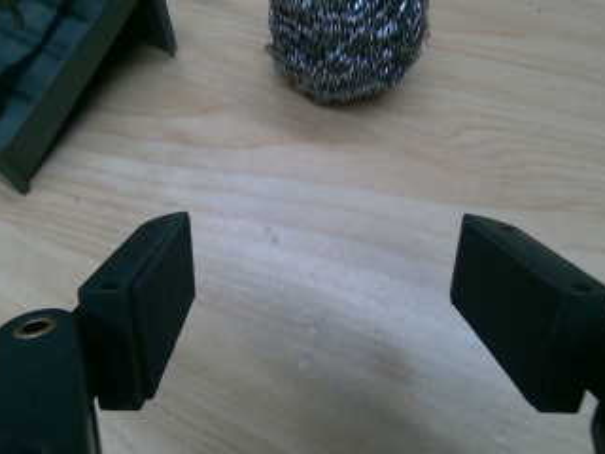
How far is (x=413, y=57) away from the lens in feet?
0.511

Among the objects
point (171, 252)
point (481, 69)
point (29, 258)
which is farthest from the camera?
point (481, 69)

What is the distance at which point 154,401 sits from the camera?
12.0cm

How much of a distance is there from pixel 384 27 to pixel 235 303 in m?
0.107

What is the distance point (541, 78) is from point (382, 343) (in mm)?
144

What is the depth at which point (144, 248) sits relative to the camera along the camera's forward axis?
0.250 feet

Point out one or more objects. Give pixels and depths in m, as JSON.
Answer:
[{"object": "basket", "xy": [31, 86], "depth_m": 0.147}]

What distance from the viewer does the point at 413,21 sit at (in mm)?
145

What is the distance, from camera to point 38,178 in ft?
0.513

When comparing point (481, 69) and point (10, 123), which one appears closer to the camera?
point (10, 123)

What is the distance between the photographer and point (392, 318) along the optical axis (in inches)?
5.25

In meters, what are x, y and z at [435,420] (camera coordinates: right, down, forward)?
(0.038, 0.056, 0.120)

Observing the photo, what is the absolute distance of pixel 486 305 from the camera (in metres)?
0.084

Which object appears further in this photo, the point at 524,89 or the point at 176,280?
the point at 524,89

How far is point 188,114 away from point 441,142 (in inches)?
4.16

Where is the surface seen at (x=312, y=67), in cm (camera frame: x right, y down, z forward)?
(0.4, -5.9, 15.3)

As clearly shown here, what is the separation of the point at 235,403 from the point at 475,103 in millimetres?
153

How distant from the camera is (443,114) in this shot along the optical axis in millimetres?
175
